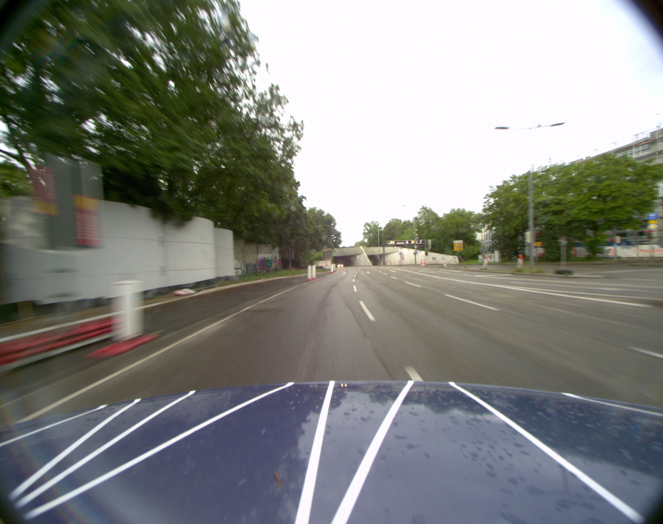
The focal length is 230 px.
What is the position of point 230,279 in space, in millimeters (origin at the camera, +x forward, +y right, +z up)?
(18255, -8048, -1140)

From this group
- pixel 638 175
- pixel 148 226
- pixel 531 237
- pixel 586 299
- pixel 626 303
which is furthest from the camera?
pixel 638 175

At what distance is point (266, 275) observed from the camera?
23.7 m

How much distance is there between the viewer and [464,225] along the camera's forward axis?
59.1 meters

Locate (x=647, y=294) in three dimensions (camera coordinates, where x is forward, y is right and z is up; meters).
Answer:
(8.44, 11.40, -1.09)

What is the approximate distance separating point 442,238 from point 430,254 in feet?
23.3

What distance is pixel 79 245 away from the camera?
13.9 feet

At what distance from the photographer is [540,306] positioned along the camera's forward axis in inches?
279

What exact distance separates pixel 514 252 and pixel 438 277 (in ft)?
107

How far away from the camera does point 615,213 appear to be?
28031 mm

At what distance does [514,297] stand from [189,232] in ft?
51.3

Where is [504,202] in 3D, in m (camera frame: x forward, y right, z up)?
(38.00, 28.02, 10.20)

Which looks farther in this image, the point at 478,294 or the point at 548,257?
the point at 548,257

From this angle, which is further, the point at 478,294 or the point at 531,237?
the point at 531,237

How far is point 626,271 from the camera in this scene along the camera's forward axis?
17.6 meters

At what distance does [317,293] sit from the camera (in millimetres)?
12352

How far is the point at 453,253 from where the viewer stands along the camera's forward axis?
55.0 meters

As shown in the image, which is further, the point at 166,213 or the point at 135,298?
the point at 166,213

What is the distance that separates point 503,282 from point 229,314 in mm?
14928

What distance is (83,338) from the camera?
446cm

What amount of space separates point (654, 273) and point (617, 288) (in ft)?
35.7

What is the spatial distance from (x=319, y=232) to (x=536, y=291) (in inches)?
1387

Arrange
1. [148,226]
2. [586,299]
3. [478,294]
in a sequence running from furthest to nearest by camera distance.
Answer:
[148,226] > [478,294] > [586,299]
